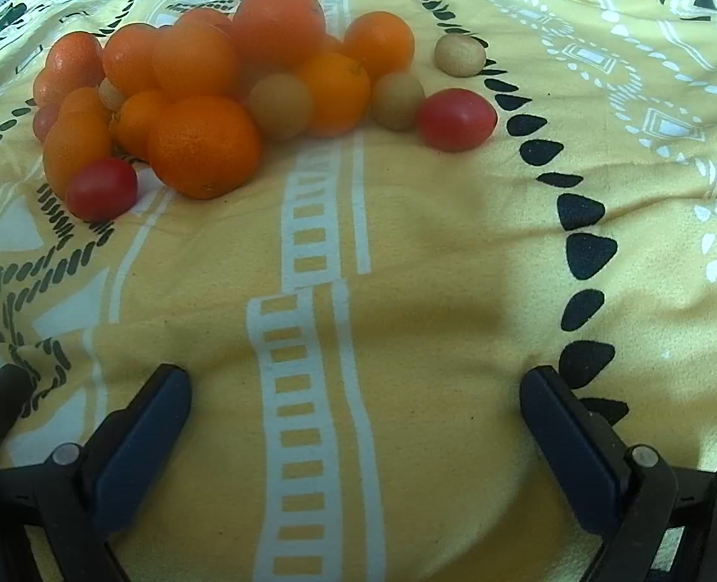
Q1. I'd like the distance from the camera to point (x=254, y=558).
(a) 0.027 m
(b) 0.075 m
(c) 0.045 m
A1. b

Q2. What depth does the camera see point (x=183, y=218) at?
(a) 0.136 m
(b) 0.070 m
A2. a

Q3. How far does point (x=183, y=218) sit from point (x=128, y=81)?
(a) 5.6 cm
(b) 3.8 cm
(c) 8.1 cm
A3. c

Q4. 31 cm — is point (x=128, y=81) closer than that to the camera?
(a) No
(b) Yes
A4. b

